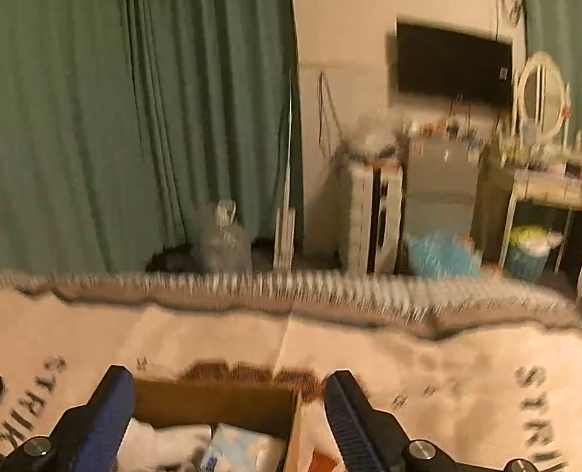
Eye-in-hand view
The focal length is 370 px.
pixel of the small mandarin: not in the image
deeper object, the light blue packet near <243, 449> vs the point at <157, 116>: the point at <157, 116>
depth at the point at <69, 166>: 4.5 ft
